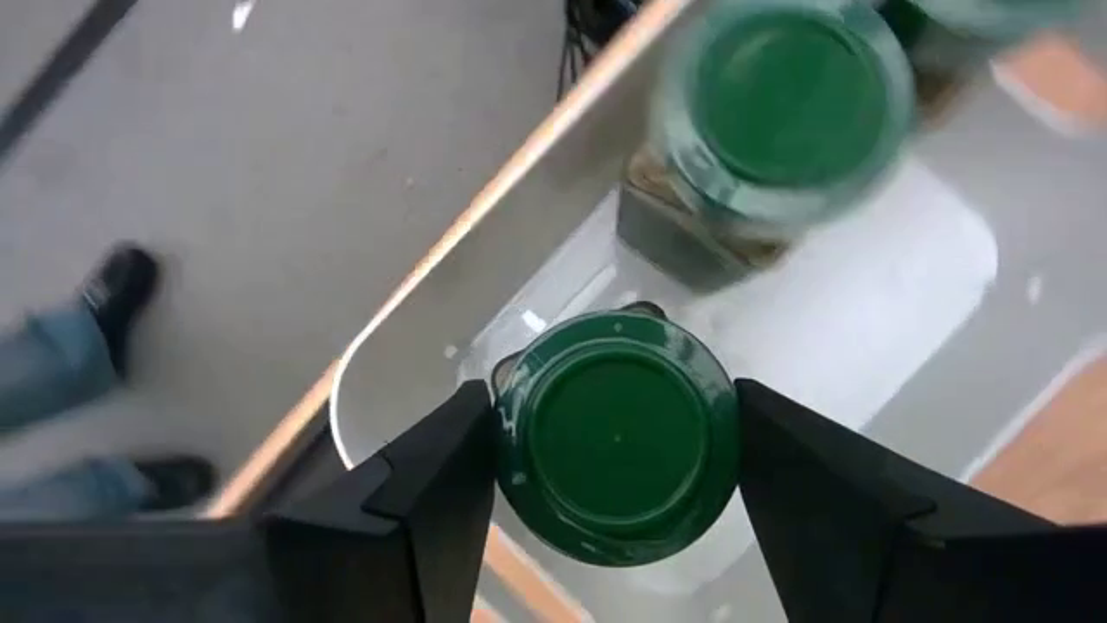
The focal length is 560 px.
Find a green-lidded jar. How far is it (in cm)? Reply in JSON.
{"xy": [609, 438], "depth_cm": 9.2}
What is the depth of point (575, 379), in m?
0.093
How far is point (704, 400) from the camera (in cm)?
9.2
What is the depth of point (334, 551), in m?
0.047
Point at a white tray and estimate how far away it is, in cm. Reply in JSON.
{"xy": [934, 279], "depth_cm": 19.4}
